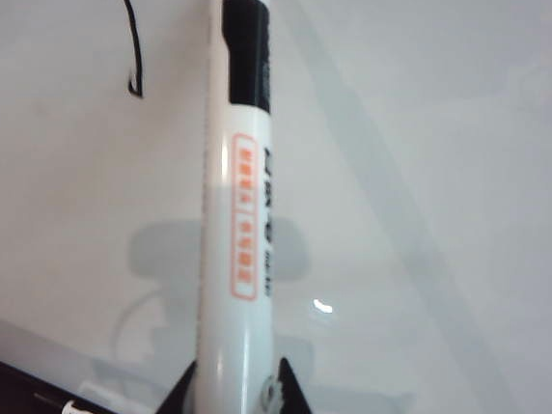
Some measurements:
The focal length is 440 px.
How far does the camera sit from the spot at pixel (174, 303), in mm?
250 mm.
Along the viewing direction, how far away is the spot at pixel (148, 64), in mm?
160 mm.
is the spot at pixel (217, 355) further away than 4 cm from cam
Yes.
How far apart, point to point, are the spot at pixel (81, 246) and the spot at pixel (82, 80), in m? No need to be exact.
0.11 m.
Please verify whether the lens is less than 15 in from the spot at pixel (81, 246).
Yes.
